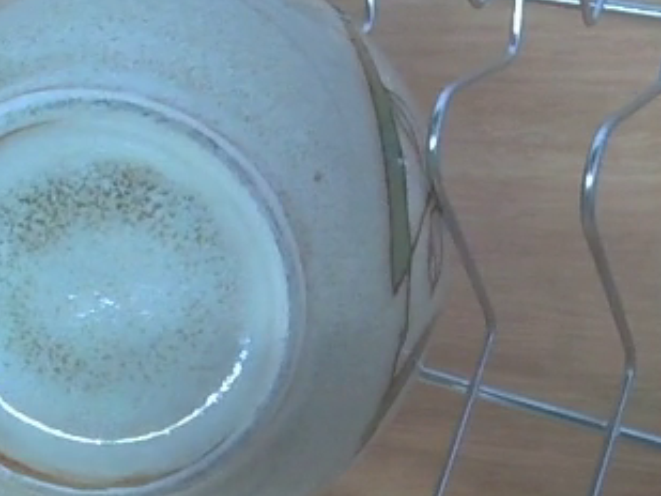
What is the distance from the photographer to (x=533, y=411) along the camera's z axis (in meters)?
0.207

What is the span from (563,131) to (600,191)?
0.070 feet

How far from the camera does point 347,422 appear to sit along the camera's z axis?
0.125 meters

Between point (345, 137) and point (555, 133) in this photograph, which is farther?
point (555, 133)

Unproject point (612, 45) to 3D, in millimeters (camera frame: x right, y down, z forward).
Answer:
(81, -58, 250)

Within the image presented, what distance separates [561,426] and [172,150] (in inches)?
5.24

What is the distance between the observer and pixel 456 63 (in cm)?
25.8

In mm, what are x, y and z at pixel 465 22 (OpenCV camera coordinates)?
(41, -68, 264)

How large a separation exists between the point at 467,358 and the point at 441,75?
89 mm

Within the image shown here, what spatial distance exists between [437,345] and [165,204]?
0.122 m

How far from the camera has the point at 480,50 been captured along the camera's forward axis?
259 mm

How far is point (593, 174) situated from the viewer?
0.753 feet

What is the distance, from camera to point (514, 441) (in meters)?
0.205

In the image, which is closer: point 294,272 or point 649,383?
point 294,272

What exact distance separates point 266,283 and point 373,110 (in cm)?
3.3

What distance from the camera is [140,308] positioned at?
11.6cm

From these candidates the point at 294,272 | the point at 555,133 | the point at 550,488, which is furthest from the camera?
the point at 555,133

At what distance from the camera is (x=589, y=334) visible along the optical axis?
0.701ft

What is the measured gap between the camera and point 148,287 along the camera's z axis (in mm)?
116

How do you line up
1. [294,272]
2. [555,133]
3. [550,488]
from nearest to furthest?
[294,272] < [550,488] < [555,133]

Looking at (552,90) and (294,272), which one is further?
(552,90)

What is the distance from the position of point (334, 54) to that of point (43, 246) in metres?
0.051

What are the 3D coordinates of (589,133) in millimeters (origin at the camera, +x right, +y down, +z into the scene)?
(72, -31, 239)
